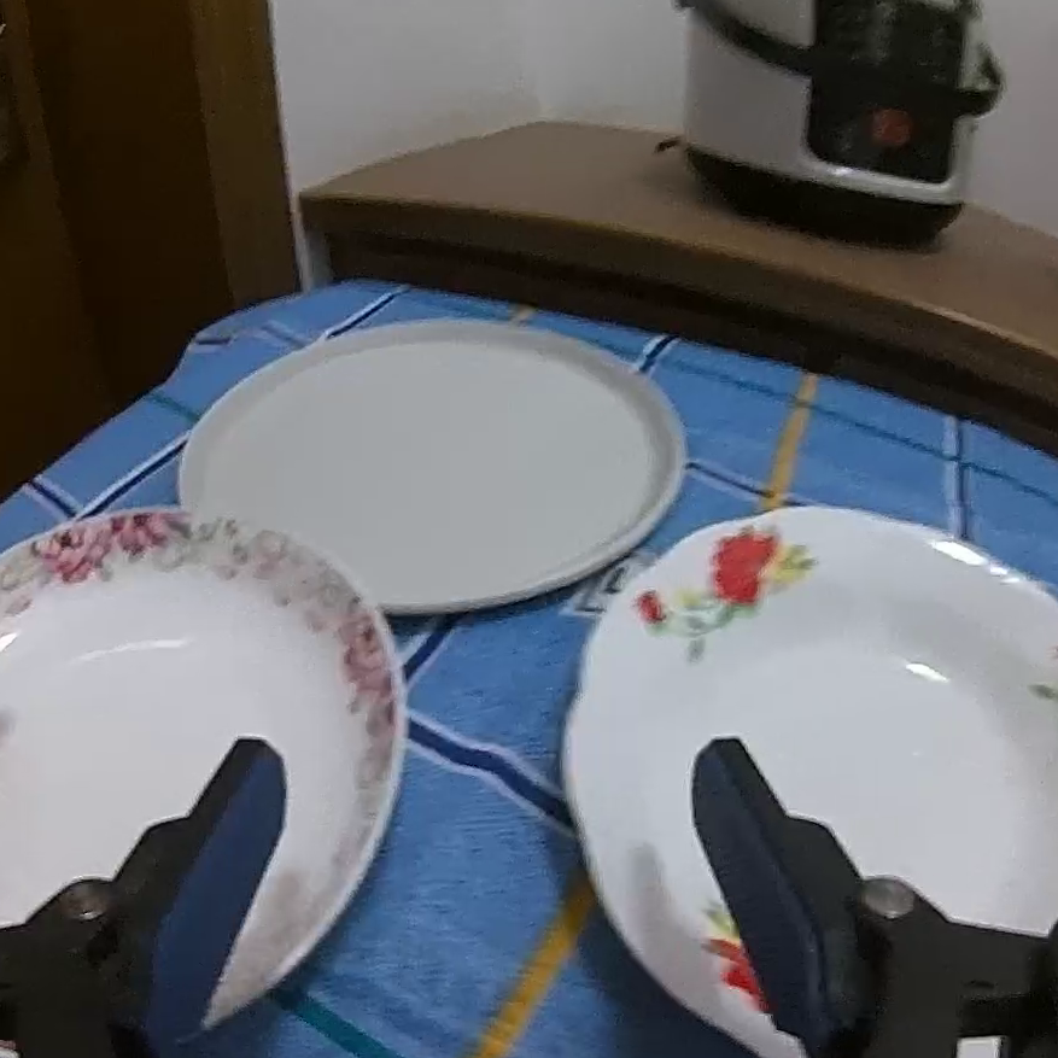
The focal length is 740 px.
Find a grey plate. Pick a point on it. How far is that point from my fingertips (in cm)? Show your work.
Where the fingertips would meet: at (491, 765), depth ≈ 12.9 cm
Grey plate: at (463, 463), depth ≈ 29.2 cm
Forward = object depth - fingertip depth = 29.2 - 12.9 = 16.3 cm
Right of the fingertips ≈ -1.0 cm
Down from the fingertips ≈ -7.6 cm
Total distance = sqrt(forward^2 + right^2 + down^2) = sqrt(16.3^2 + (-1.0)^2 + (-7.6)^2) = 18.0 cm
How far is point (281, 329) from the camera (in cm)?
38.8
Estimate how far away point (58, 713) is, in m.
0.20
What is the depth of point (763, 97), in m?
0.35
